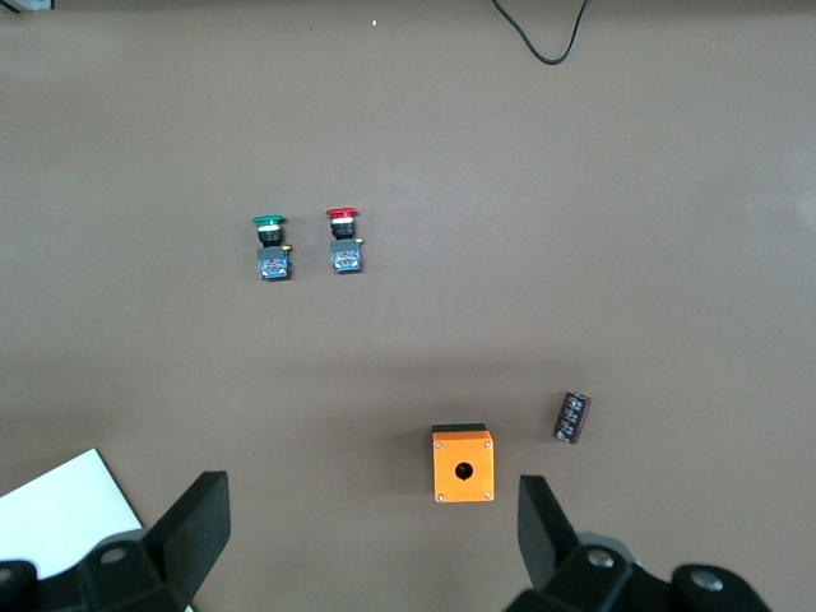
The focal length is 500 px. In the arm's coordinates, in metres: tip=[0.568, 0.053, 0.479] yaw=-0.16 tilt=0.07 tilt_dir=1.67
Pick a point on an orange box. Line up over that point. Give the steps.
Orange box: pixel (463, 446)
Going straight down, the gripper lands at: (406, 336)
Offset right in the picture ~ 0.068 m
Offset up in the picture ~ -0.129 m
Picture right, in the arm's axes = (cos(yaw), sin(yaw)) = (cos(-0.16), sin(-0.16)) = (0.987, -0.159)
Picture up, in the arm's axes = (-sin(yaw), cos(yaw)) = (0.159, 0.987)
Move = offset right * picture right + offset up * picture up = 0.068 * (0.987, -0.159) + (-0.129) * (0.159, 0.987) = (0.047, -0.138) m
Target = tip + move = (0.568, 0.053) + (0.047, -0.138) = (0.615, -0.085) m
Length of the move = sqrt(0.047**2 + (-0.138)**2) = 0.146 m
Already lined up (within 0.02 m)? 0.146 >= 0.02, so no
